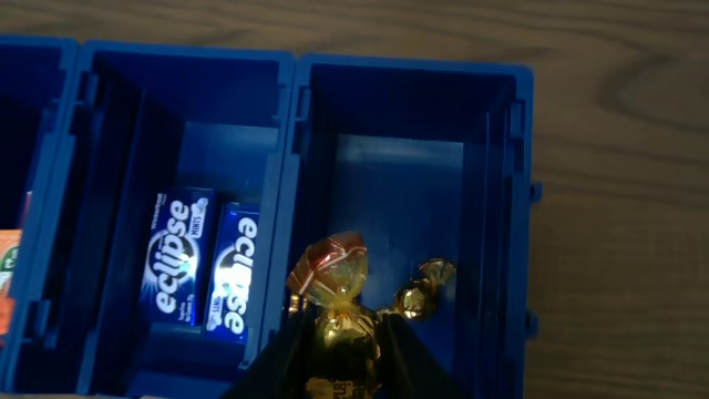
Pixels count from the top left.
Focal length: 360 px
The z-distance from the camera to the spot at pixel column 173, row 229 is 20 cm.
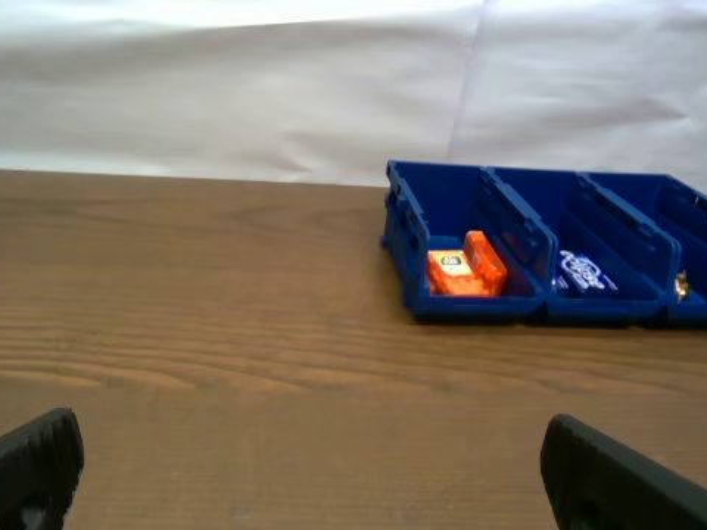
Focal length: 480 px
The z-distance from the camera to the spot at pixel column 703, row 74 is 59 cm.
